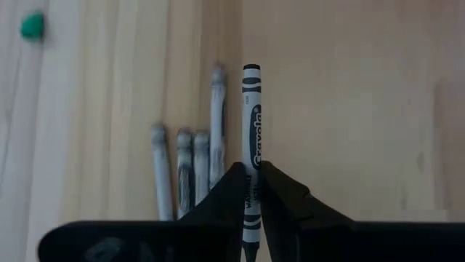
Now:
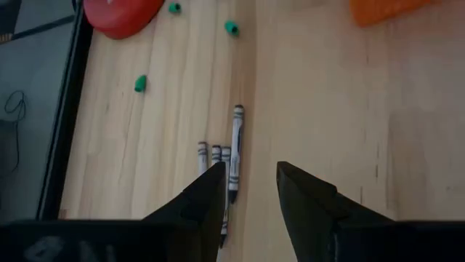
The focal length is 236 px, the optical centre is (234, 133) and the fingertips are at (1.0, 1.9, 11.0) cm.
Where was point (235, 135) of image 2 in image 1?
[215, 114]
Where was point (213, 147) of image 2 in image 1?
[178, 133]
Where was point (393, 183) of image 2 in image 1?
[443, 179]
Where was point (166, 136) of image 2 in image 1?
[89, 116]
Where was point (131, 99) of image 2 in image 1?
[17, 50]
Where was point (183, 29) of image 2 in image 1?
out of view
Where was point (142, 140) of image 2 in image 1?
[43, 124]
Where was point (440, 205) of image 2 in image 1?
out of view
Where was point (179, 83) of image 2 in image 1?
[110, 27]
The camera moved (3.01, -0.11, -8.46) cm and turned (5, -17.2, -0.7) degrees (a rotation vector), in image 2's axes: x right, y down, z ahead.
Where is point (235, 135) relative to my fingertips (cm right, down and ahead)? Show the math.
In image 1: (215, 114)
Lens distortion: small
Corrected for the turn = (215, 114) rotated by (-5, 17.2, 0.7) degrees = (287, 135)
Disparity in x = 287 - 235 = 52 px
Pixels from centre = 287 - 234 = 53 px
Depth = (focal length · move right - pixels from centre · move ahead) / disparity = (236 · 3.01 - 53 · (-8.46)) / 52 = (710.36 - (-448.38)) / 52 = 1158.74 / 52 = 22.3 cm
Right of the camera = (x - centre x) · depth / focal length = (235 - 234) · 22.3 / 236 = 0.1 cm
Down from the camera = (y - centre y) · depth / focal length = (135 - 133) · 22.3 / 236 = 0.2 cm
Offset = (right, down, depth) - fingertips = (0.1, 0.2, 22.3) - (1.0, 1.9, 11.0) = (-0.9, -1.7, 11.3) cm
If I closed now, would that point be between the fingertips? no
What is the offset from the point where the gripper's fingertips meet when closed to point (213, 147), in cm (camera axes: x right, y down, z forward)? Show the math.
In image 1: (178, 133)
Lens distortion: small
Corrected for the turn = (178, 133) rotated by (-5, 17.2, 0.7) degrees = (250, 153)
Disparity in x = 250 - 213 = 37 px
Pixels from centre = 250 - 234 = 16 px
Depth = (focal length · move right - pixels from centre · move ahead) / disparity = (236 · 3.01 - 16 · (-8.46)) / 37 = (710.36 - (-135.36)) / 37 = 845.72 / 37 = 22.9 cm
Right of the camera = (x - centre x) · depth / focal length = (213 - 234) · 22.9 / 236 = -2.0 cm
Down from the camera = (y - centre y) · depth / focal length = (147 - 133) · 22.9 / 236 = 1.4 cm
Offset = (right, down, depth) - fingertips = (-2.0, 1.4, 22.9) - (1.0, 1.9, 11.0) = (-3.0, -0.5, 11.9) cm
If I closed now, would that point be between the fingertips? no
